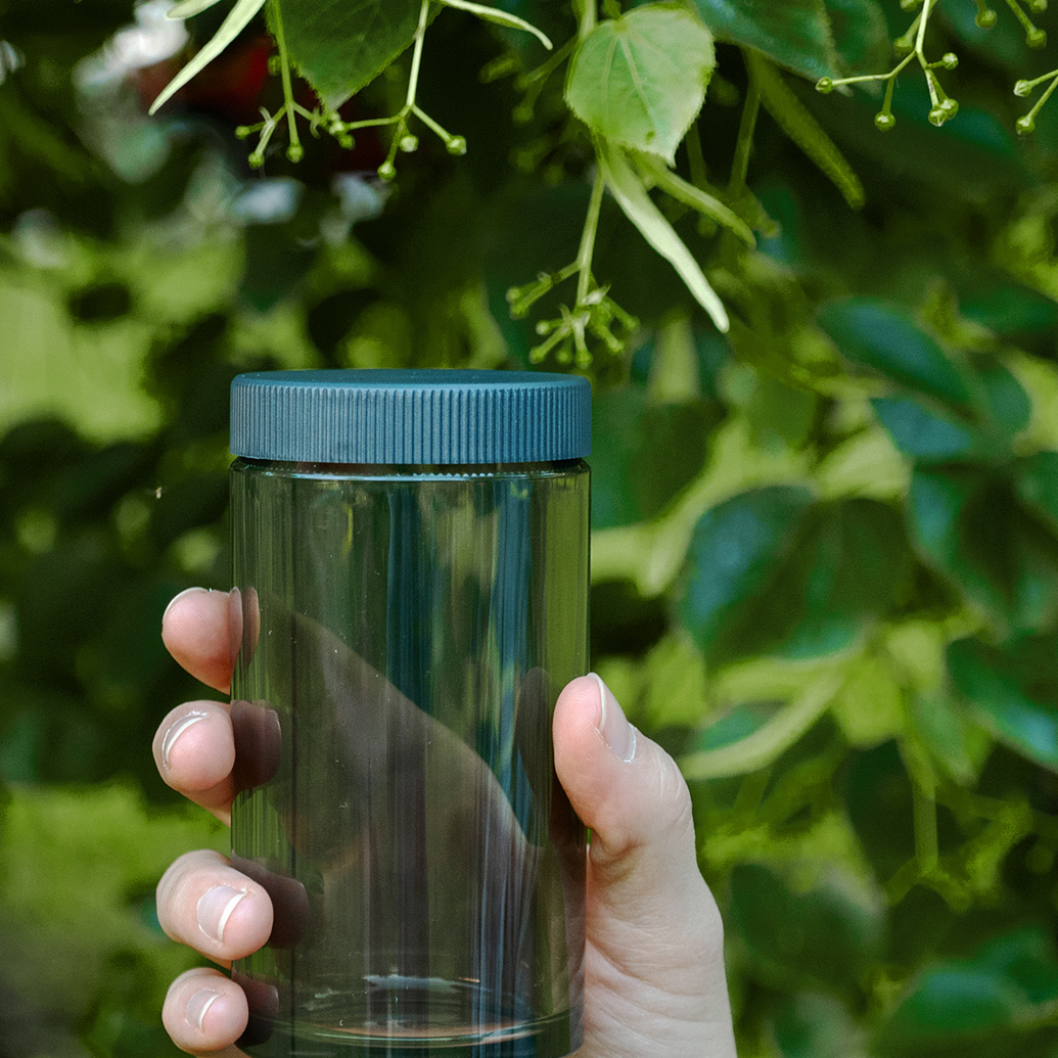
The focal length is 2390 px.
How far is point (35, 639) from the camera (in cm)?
61.4
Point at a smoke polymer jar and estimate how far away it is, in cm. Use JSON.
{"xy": [409, 716], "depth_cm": 47.3}
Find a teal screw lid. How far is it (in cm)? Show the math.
Location: (409, 417)
Edge pixels: (231, 417), (590, 417)
Size in the image = 590 - 231 = 359 px
True size ≈ 6.9 cm
Distance = focal length · true size / size in the image = 2390 · 6.9 / 359 = 45.9 cm
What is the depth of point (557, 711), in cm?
48.4
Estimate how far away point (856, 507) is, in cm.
51.1
